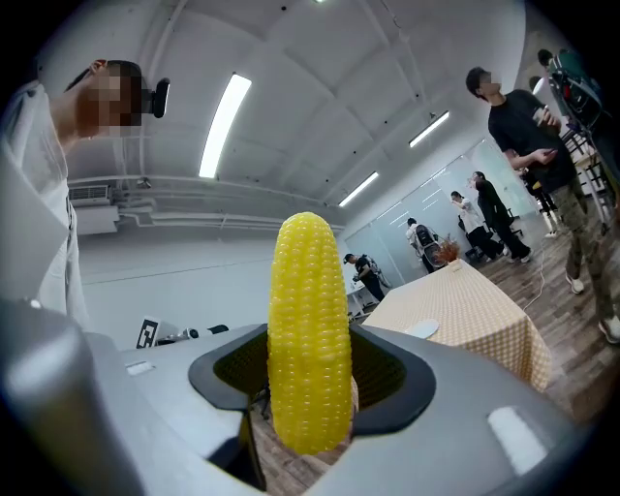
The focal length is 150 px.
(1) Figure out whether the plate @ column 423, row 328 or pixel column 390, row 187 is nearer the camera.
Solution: plate @ column 423, row 328
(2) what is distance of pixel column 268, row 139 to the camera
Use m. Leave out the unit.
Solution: 2.26
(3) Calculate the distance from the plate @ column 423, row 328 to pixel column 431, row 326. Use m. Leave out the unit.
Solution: 0.03
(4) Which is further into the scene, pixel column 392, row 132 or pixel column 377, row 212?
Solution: pixel column 377, row 212
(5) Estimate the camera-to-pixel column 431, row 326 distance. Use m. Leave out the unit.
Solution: 0.44
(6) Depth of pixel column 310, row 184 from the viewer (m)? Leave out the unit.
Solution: 3.77
